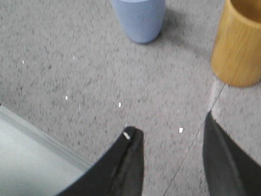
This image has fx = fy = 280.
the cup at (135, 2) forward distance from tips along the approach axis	24.1 cm
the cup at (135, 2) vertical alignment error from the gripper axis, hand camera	Up: 2.8 cm
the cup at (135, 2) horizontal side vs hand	Left
